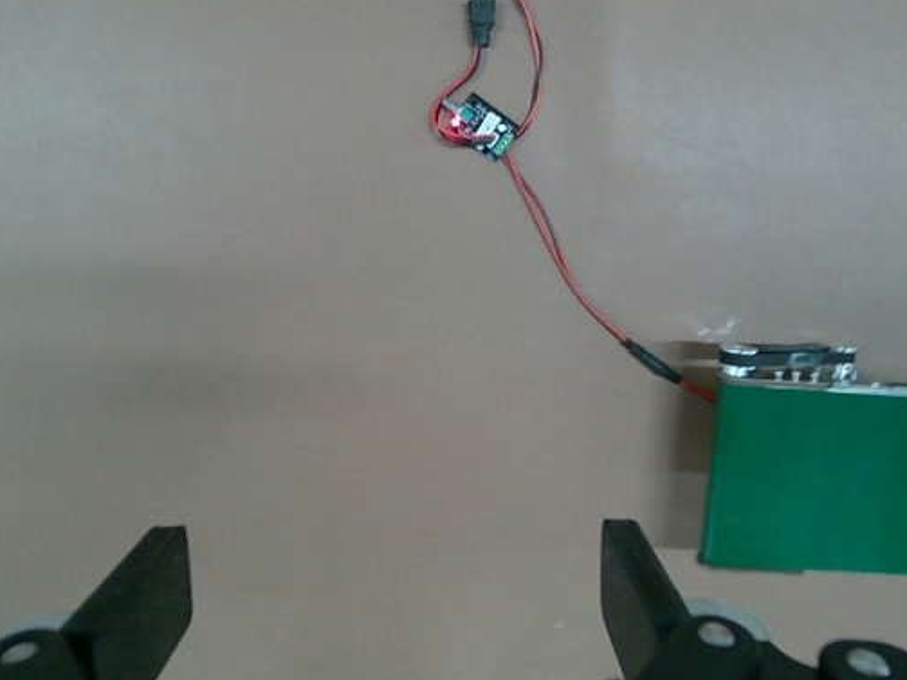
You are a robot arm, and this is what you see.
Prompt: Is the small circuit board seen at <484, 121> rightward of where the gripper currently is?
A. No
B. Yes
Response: B. Yes

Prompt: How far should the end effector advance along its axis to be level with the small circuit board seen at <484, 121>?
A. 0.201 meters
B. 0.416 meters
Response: B. 0.416 meters

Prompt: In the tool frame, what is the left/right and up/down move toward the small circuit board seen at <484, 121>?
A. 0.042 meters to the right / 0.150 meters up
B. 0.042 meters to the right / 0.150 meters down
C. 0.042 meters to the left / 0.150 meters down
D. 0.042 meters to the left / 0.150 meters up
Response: A. 0.042 meters to the right / 0.150 meters up

